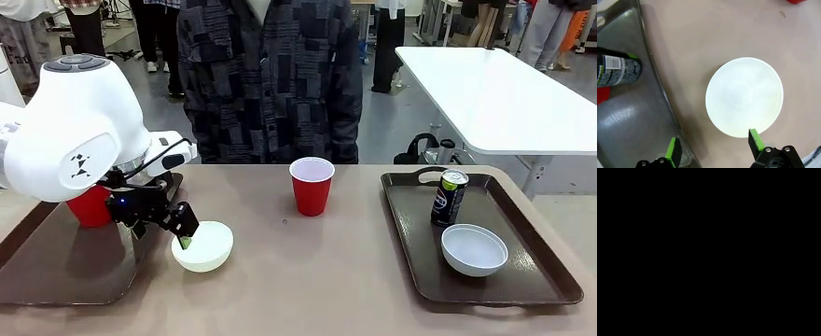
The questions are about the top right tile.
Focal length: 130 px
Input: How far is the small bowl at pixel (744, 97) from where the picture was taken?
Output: Around 16.5 centimetres.
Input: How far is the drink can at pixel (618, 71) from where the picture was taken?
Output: Around 13.4 centimetres.
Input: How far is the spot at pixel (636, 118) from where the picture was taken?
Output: Around 21.3 centimetres.
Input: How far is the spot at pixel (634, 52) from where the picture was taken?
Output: Around 20.1 centimetres.
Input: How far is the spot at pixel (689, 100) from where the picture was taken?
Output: Around 21.3 centimetres.
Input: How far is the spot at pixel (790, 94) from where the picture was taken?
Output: Around 21.2 centimetres.
